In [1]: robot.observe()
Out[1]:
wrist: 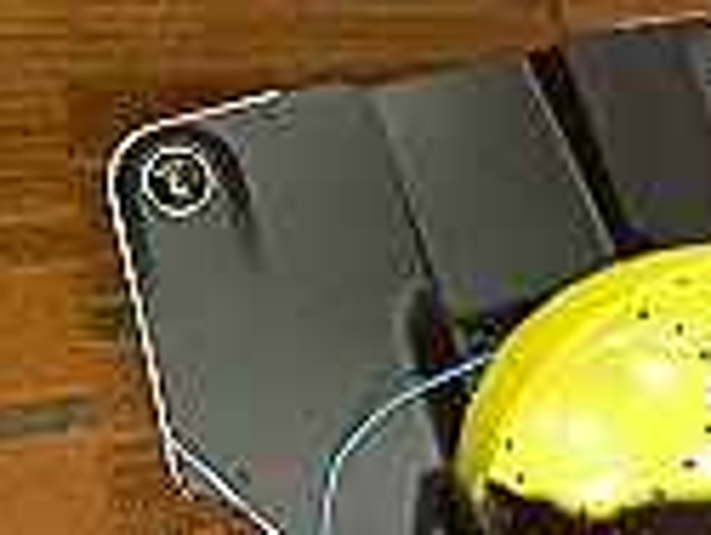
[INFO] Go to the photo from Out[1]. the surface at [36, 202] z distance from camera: 64.6 cm
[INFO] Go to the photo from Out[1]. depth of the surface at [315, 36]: 71.8 cm
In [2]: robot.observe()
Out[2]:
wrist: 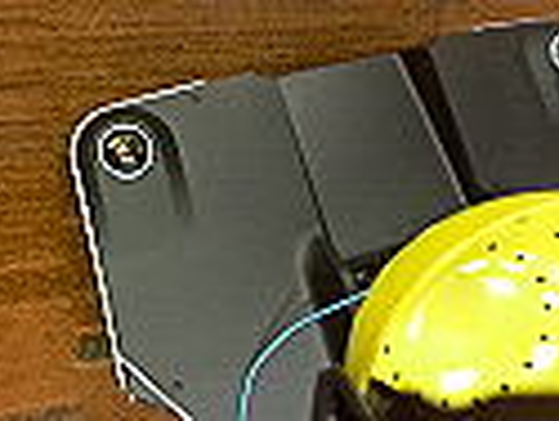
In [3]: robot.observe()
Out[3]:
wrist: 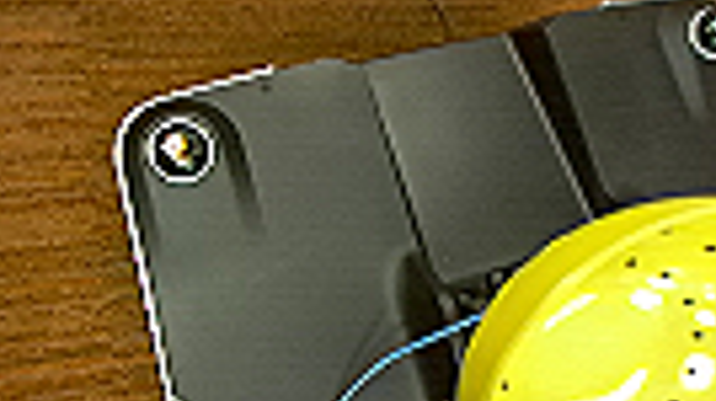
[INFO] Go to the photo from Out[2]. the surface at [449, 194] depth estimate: 49.5 cm
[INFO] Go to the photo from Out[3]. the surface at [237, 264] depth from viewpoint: 40.7 cm
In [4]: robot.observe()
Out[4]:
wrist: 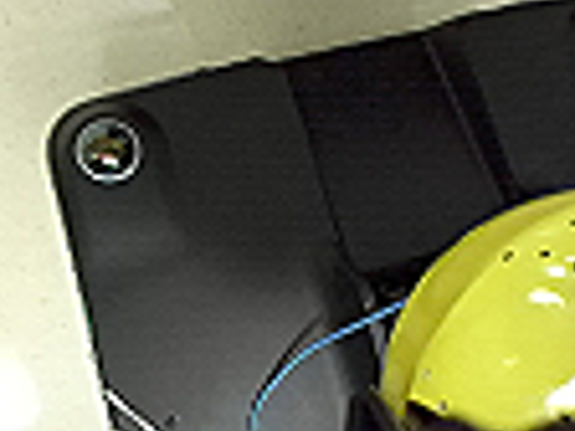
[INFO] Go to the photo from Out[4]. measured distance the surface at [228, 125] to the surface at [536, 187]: 31.2 cm
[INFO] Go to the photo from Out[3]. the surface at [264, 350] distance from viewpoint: 39.2 cm
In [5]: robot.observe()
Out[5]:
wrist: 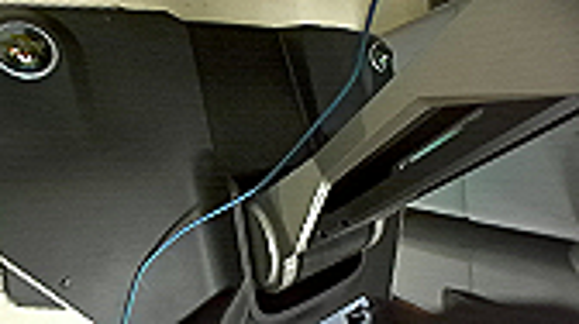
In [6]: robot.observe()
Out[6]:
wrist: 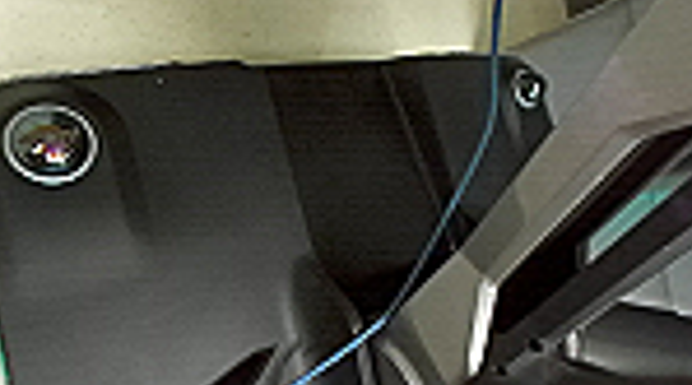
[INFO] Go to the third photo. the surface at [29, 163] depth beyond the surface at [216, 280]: 22.9 cm
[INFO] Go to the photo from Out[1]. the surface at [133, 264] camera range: 40.9 cm
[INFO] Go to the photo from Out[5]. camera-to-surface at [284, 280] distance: 35.7 cm
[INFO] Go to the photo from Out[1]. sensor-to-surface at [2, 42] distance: 65.4 cm
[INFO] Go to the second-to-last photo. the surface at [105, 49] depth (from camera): 35.7 cm
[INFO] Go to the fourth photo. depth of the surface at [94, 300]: 40.2 cm
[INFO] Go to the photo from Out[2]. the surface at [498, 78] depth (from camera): 49.9 cm
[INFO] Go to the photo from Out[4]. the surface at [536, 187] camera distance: 46.5 cm
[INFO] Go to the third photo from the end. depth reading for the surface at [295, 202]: 42.0 cm
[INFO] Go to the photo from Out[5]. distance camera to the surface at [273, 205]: 35.5 cm
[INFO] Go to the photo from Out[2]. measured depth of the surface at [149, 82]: 71.1 cm
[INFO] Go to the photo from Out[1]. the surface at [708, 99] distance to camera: 49.1 cm
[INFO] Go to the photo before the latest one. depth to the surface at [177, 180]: 37.9 cm
